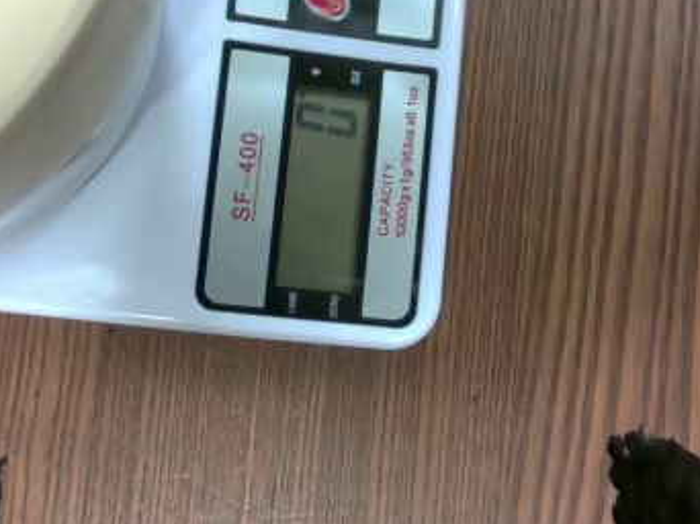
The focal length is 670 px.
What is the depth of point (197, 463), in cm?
18.1
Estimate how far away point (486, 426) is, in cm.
18.1
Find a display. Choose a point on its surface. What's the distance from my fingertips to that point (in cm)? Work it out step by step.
Where the fingertips would meet: pixel (317, 466), depth ≈ 9.5 cm
Display: pixel (328, 134), depth ≈ 16.8 cm
Forward = object depth − fingertip depth = 16.8 − 9.5 = 7.3 cm
Right of the fingertips ≈ 0.2 cm
Down from the fingertips ≈ -5.8 cm
Straight-line distance = √(forward² + right² + down²) = √(7.3² + 0.2² + (-5.8)²) = 9.3 cm
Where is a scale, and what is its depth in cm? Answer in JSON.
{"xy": [254, 226], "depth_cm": 16.5}
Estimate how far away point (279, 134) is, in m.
0.167
